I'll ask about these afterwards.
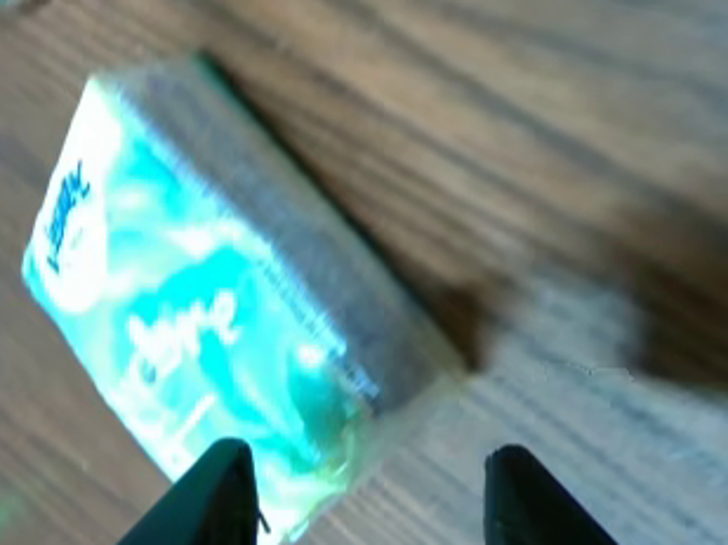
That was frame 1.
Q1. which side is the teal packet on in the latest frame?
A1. left

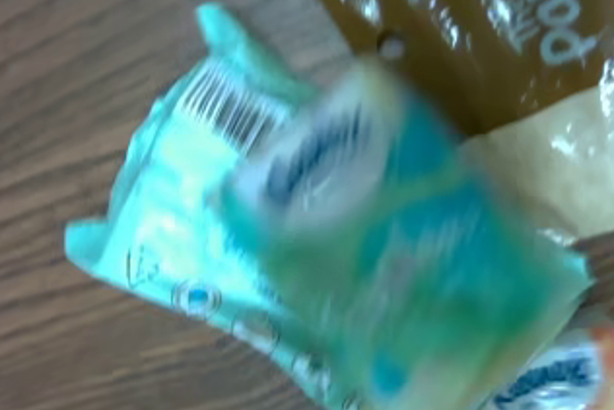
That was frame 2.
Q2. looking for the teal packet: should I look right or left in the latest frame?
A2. right

